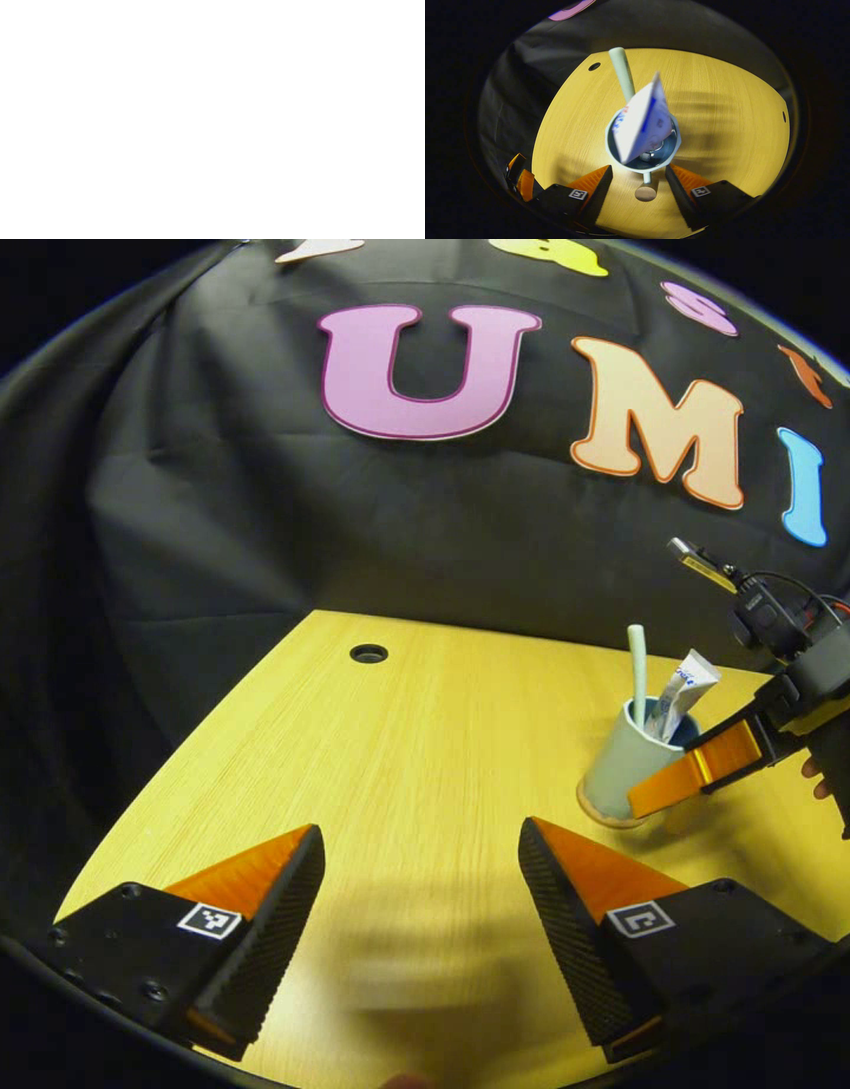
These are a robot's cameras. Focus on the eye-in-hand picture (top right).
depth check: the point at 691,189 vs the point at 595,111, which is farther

The point at 595,111.

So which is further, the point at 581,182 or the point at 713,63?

The point at 713,63.

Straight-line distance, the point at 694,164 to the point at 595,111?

27.7 cm.

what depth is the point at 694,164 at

17.4 cm.

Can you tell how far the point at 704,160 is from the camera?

17.2 cm.

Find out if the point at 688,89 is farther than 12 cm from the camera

Yes.

